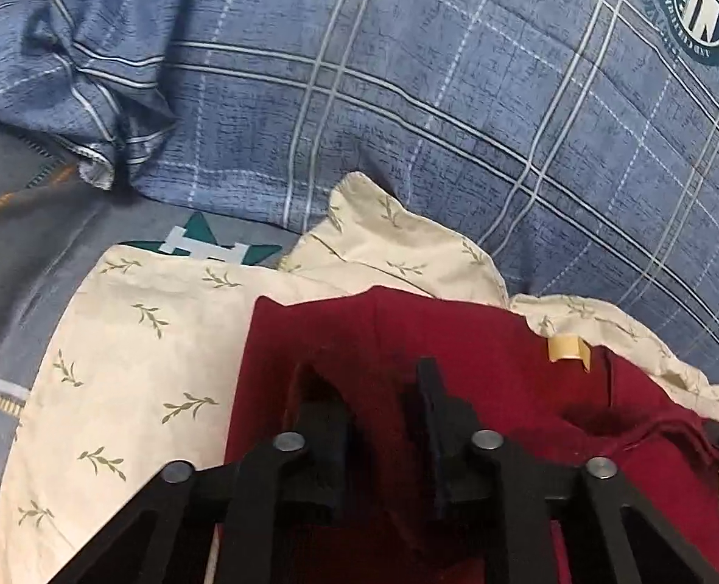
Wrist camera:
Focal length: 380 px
Give the pixel coordinates of the big blue plaid pillow.
=> (441, 71)
Depth of the small tan tag from the viewer in cm?
=> roughly 23.0 centimeters
Checking: how far is point (549, 469) from my camera right now in cm?
=> roughly 7.1 centimeters
Do you think point (203, 227) or point (117, 365) is closer to the camera?
=> point (117, 365)
